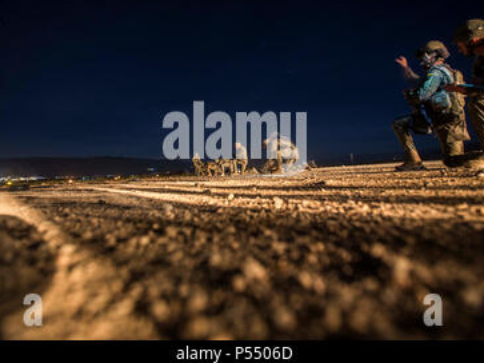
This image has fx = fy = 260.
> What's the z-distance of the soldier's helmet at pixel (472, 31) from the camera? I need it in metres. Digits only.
1.81
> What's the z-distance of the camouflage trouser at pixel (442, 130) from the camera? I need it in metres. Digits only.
2.40
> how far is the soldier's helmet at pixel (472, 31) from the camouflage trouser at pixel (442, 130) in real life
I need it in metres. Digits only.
0.90
